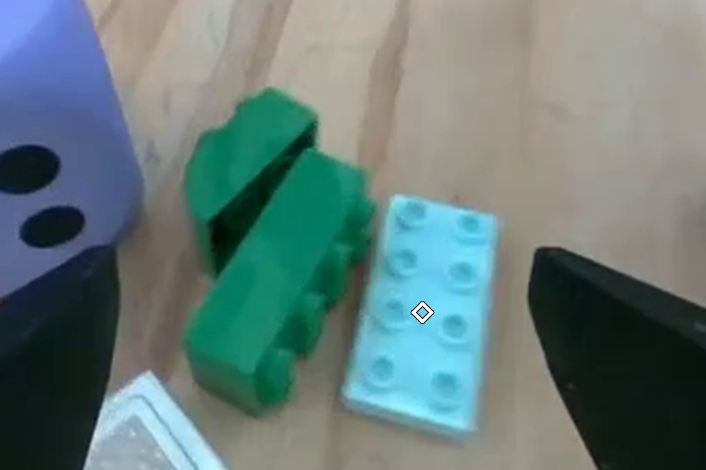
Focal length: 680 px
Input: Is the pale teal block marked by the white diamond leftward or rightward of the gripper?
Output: Right, as far as I can tell.
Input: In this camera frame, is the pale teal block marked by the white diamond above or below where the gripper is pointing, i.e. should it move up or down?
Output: Head down to aim at the pale teal block marked by the white diamond.
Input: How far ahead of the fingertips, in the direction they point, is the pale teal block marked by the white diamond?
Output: Still 5.9cm.
